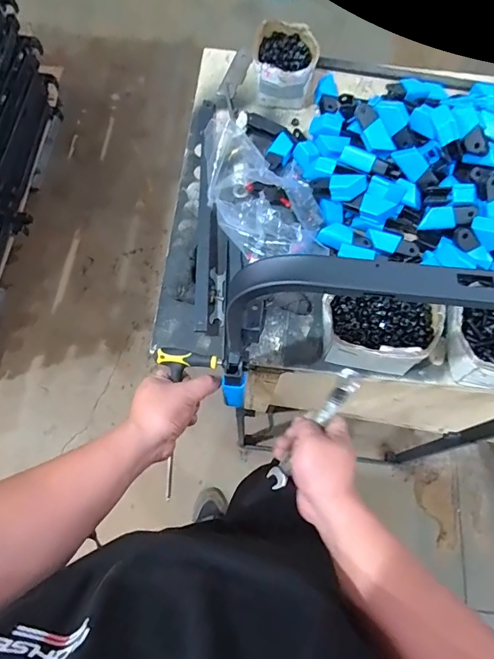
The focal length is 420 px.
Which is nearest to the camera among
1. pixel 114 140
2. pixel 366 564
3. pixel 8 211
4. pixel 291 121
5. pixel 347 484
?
pixel 366 564

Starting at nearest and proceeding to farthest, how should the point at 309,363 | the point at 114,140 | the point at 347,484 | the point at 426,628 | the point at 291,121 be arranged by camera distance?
1. the point at 426,628
2. the point at 347,484
3. the point at 309,363
4. the point at 291,121
5. the point at 114,140

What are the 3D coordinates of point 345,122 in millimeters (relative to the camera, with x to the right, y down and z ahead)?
(168, -353, 713)

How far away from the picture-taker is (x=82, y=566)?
336 millimetres

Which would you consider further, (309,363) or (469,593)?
(469,593)

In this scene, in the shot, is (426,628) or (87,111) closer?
(426,628)

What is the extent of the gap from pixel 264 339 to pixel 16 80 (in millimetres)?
1320

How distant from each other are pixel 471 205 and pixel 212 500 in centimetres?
105.4

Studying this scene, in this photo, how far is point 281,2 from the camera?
2.239 metres

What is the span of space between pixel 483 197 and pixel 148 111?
150.1 centimetres

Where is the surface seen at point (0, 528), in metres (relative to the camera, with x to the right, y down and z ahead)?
(-0.203, 0.163, 0.345)

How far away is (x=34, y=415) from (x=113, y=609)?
1301 mm

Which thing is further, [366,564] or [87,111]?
[87,111]

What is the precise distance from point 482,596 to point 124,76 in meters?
2.402

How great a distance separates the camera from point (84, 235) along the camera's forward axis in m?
1.609

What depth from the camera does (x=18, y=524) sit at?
353mm

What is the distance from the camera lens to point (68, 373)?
57.35 inches

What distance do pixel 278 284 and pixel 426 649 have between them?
0.986 feet

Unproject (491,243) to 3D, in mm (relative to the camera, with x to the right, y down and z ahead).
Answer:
(380, -134, 653)

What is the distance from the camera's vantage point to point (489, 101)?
2.574 feet

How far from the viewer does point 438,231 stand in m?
0.686

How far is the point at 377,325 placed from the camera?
24.25 inches

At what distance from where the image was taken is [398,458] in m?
1.284
